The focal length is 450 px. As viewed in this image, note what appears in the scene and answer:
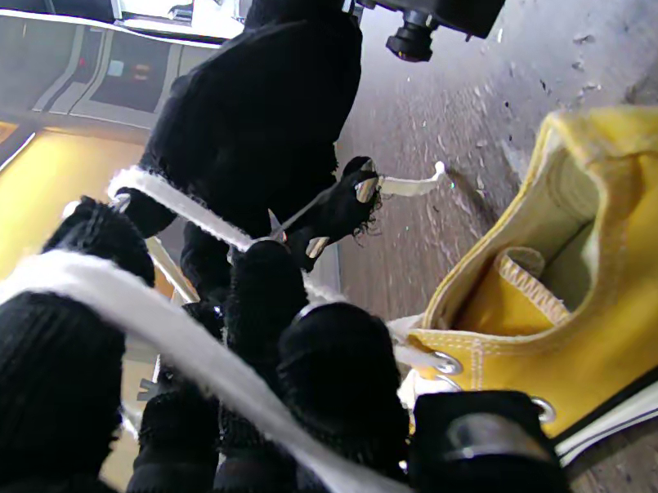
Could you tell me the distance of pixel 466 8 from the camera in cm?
16.5

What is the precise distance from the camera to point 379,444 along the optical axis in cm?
7.1

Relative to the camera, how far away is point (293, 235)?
208mm

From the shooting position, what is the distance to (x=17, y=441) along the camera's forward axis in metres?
0.050

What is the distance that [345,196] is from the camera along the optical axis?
21.4 cm

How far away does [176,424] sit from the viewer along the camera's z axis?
0.103m

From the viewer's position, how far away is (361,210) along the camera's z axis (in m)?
0.218

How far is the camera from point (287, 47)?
0.191m
